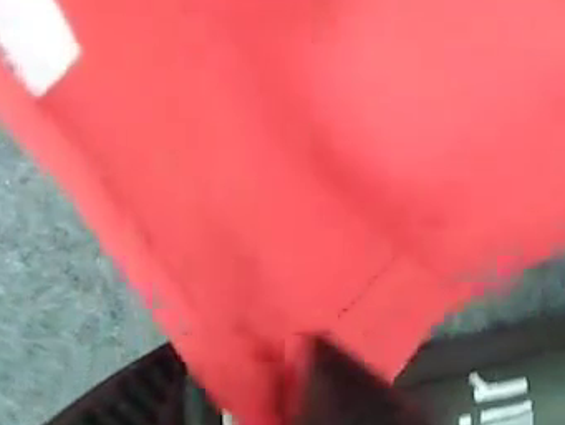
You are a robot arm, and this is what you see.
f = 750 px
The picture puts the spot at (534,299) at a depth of 198 mm.
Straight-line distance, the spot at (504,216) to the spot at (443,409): 50 mm.
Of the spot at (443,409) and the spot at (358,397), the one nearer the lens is the spot at (358,397).
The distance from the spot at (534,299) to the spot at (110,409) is 129 mm.
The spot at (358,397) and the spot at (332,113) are 64 mm apart.
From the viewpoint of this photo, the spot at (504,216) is 170 mm away.
